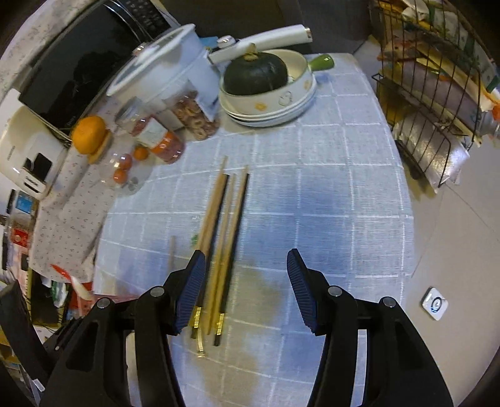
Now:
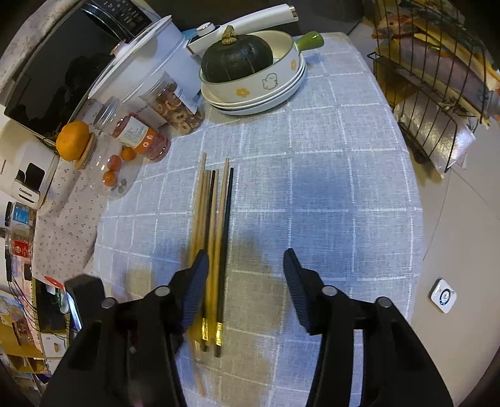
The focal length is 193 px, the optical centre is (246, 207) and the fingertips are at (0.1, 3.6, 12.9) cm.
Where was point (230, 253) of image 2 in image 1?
[241, 251]
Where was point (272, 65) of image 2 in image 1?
[288, 85]
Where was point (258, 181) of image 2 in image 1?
[269, 187]
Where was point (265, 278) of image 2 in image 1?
[272, 274]
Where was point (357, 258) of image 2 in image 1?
[355, 258]
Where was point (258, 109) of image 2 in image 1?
[272, 122]
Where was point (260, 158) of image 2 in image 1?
[272, 167]
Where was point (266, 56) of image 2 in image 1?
[283, 75]
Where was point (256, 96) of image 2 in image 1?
[271, 110]
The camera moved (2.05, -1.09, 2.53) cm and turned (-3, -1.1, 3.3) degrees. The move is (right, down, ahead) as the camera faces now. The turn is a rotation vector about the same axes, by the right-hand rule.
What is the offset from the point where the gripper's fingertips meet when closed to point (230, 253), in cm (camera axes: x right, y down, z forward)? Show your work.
Same point in image 1: (241, 251)
Lens distortion: small
Without the rotation = (241, 251) rotated by (3, 1.1, -3.3) degrees = (247, 241)
Shift in x = 247 - 230 = 17 px
Pixels from centre = 247 - 246 = 1 px
Depth = (focal length · move right - pixels from centre · move ahead) / shift = (193 · 2.05 - 1 · 2.53) / 17 = (395.65 - 2.53) / 17 = 393.12 / 17 = 23.1 cm
Right of the camera ≈ -2.0 cm
Down from the camera ≈ 5.7 cm
Offset = (right, down, depth) - fingertips = (-2.0, 5.7, 23.1) - (0.1, 3.6, 12.9) = (-2.1, 2.1, 10.2) cm
Between the fingers? no
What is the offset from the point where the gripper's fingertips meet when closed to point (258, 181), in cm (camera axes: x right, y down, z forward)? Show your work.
Same point in image 1: (269, 187)
Lens distortion: too large to triangulate
Depth ≈ 23.6 cm
Right of the camera = (x - centre x) · depth / focal length = (258 - 246) · 23.6 / 193 = 1.5 cm
Down from the camera = (y - centre y) · depth / focal length = (181 - 207) · 23.6 / 193 = -3.2 cm
Offset = (right, down, depth) - fingertips = (1.5, -3.2, 23.6) - (0.1, 3.6, 12.9) = (1.4, -6.8, 10.7) cm
Between the fingers? no
